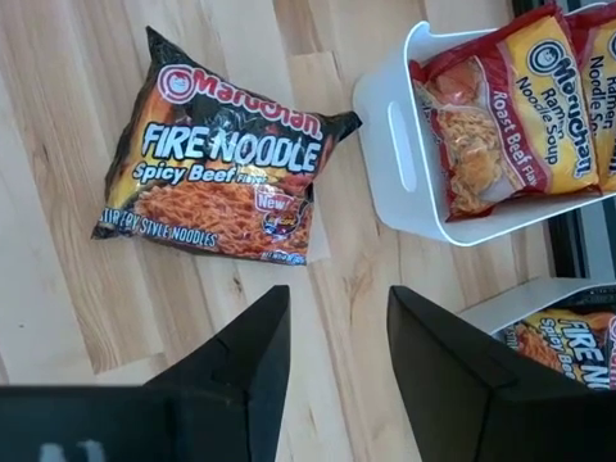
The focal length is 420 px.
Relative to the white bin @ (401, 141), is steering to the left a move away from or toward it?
away from

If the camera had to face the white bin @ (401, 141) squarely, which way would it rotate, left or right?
right

